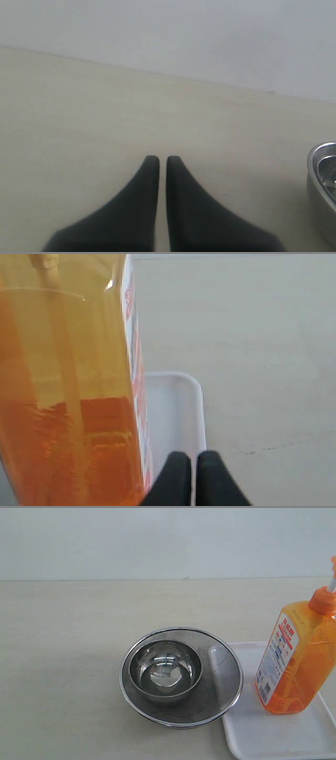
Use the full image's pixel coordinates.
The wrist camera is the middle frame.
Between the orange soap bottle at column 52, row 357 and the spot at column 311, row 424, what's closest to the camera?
The orange soap bottle at column 52, row 357

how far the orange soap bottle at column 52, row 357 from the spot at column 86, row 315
1.0 in

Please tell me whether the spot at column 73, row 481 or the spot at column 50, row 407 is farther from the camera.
The spot at column 73, row 481

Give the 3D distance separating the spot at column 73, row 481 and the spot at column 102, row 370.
2.9 in

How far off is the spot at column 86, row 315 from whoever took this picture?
7.1 in

